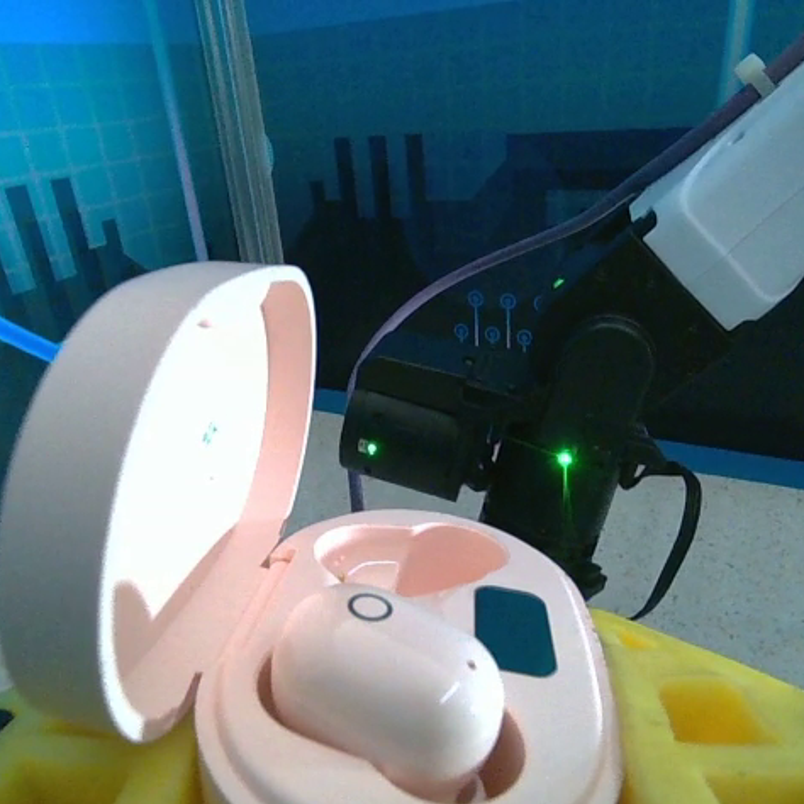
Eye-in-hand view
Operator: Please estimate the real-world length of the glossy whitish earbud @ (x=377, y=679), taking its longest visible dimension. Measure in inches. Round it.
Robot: 1 inch.
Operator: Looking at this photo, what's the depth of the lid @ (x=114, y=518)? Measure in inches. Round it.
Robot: 2 inches.
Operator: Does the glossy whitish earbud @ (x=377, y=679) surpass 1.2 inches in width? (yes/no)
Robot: No.
